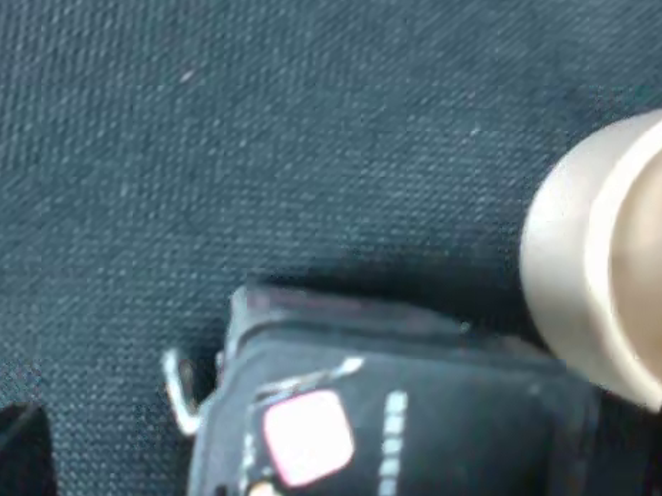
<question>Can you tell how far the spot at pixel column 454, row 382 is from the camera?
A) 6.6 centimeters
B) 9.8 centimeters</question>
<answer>B) 9.8 centimeters</answer>
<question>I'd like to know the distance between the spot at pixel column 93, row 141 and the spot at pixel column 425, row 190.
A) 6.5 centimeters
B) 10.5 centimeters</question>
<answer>A) 6.5 centimeters</answer>
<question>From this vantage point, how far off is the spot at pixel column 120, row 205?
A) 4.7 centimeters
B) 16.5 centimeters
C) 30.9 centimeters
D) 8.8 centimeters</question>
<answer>B) 16.5 centimeters</answer>
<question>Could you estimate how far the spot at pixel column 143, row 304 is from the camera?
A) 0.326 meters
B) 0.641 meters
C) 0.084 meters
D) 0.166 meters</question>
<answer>D) 0.166 meters</answer>
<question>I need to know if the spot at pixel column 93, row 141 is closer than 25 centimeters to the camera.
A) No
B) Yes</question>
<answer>B) Yes</answer>
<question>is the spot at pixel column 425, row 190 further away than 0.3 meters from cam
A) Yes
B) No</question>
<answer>B) No</answer>
